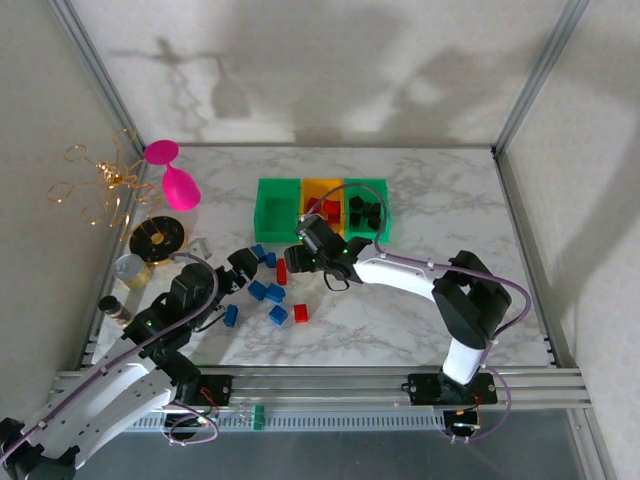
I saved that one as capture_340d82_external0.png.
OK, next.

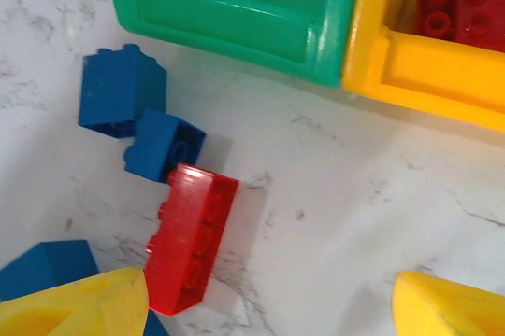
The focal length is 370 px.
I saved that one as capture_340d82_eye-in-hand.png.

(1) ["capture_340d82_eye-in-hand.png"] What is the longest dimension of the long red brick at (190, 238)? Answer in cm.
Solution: 6.3 cm
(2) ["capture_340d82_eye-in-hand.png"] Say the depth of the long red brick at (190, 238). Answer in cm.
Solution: 15.7 cm
